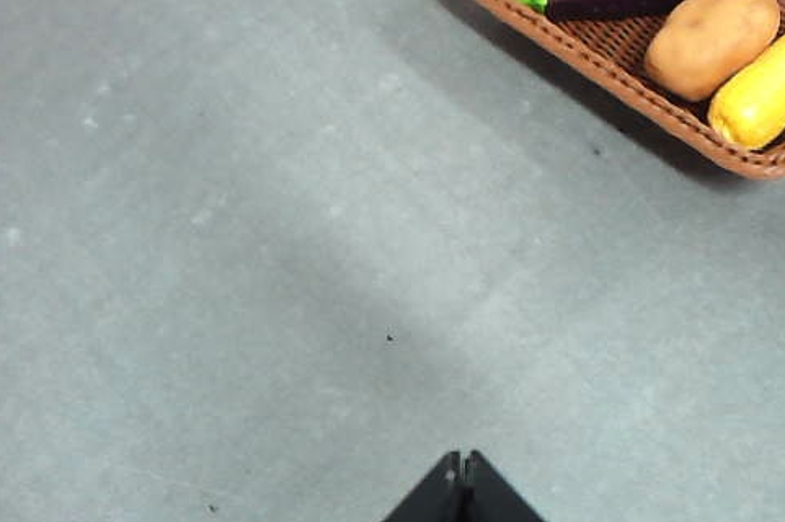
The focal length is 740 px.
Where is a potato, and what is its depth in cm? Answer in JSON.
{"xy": [717, 31], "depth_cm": 47.0}
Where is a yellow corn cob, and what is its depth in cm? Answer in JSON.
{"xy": [764, 97], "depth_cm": 44.7}
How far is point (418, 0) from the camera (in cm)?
58.5
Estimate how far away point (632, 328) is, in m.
0.462
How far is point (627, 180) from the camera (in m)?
0.505
